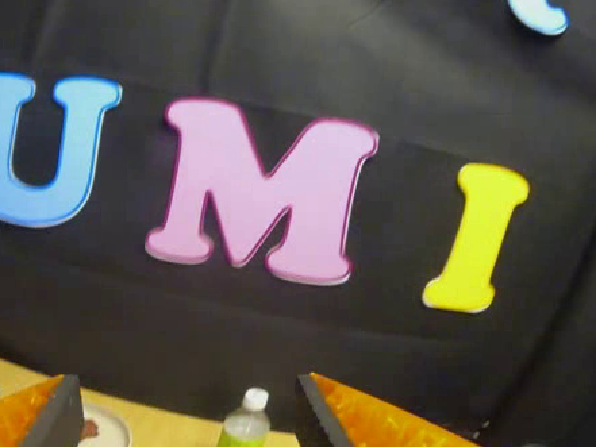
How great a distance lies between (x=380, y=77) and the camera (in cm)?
72.8

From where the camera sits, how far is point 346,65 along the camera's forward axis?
72.1 centimetres

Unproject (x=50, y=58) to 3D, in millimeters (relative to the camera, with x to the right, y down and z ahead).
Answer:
(-445, -356, 675)

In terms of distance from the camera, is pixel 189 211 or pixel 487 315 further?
pixel 487 315

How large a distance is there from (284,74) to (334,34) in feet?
0.42

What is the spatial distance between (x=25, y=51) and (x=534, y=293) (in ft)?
3.77

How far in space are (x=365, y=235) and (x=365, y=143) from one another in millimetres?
175

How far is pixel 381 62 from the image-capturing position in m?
0.73

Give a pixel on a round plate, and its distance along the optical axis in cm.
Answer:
(107, 442), 56.7 cm

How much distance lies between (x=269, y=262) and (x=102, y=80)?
1.548ft

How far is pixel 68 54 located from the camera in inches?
26.67

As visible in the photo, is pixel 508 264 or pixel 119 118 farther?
pixel 508 264

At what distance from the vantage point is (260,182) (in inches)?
28.29

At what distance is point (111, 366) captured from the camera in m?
0.76

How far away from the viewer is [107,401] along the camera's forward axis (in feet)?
2.29

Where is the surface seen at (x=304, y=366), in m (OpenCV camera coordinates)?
(0.022, 0.298, 0.774)

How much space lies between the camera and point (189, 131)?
2.296 ft
